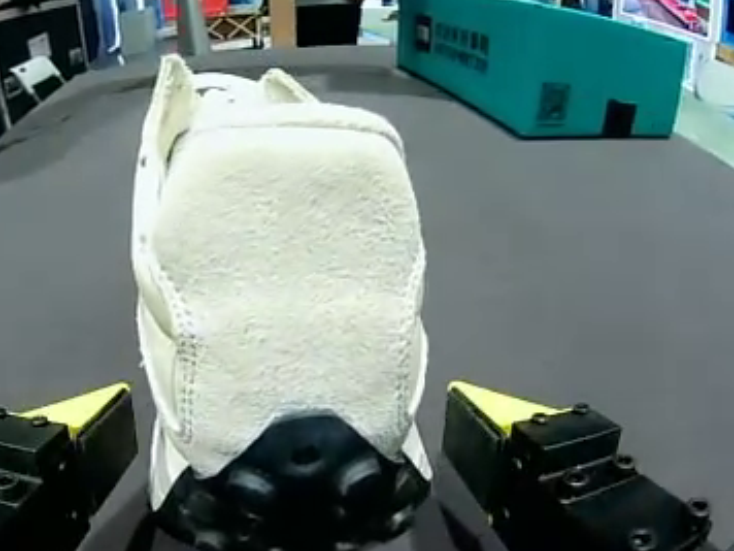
the spot at (81, 360) or the spot at (621, 180) in front: spot at (81, 360)
the spot at (526, 261) depth value (metres): 0.250
depth of the spot at (229, 521) (metres): 0.103
